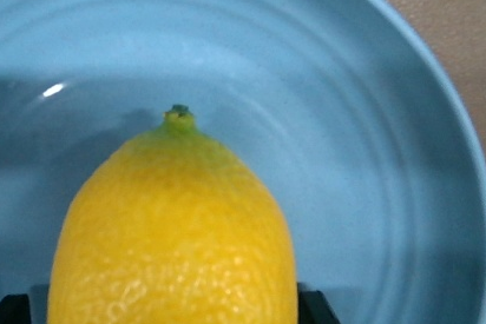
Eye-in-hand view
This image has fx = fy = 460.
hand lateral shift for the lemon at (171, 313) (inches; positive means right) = +0.2
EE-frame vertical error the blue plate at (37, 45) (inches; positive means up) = +3.5
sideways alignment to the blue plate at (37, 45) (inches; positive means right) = -1.4
